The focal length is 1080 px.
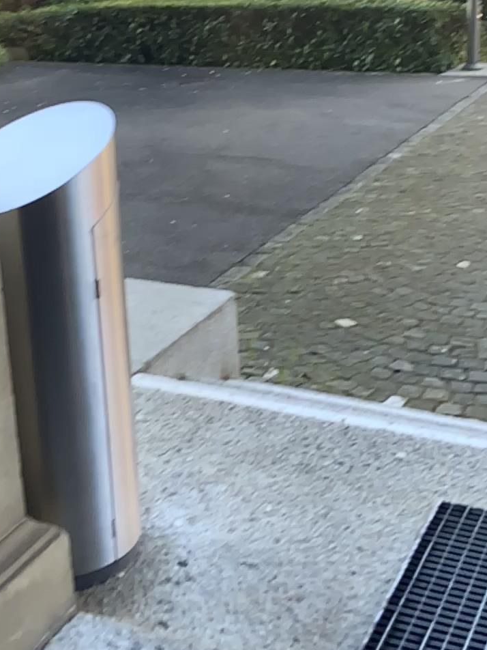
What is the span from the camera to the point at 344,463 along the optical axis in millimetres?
3029

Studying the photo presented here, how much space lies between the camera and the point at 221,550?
268 centimetres

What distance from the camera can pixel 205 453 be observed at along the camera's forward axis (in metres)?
3.10

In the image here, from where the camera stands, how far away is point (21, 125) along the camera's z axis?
98.8 inches

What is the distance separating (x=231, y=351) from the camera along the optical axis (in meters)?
4.63

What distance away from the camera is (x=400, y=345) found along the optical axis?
15.7 feet

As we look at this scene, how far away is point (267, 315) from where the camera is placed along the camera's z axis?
5.03 meters

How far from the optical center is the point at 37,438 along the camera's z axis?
7.85ft
